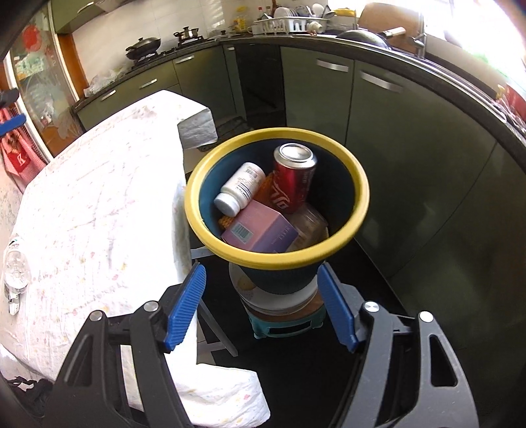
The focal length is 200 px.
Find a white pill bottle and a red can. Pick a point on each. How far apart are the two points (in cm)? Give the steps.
White pill bottle: at (241, 188), depth ≈ 29.4 cm
Red can: at (293, 179), depth ≈ 28.5 cm
Offset in the image plane ≈ 7.6 cm
Depth offset = 29.4 − 28.5 = 0.9 cm
Distance = √(offset in the image plane² + depth offset²) = √(7.6² + 0.9²) = 7.7 cm
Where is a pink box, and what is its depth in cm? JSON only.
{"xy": [260, 231], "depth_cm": 26.2}
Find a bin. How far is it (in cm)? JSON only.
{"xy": [361, 191], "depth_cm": 21.7}
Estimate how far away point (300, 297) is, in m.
0.40
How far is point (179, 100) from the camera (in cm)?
43.9
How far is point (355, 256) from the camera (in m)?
0.81
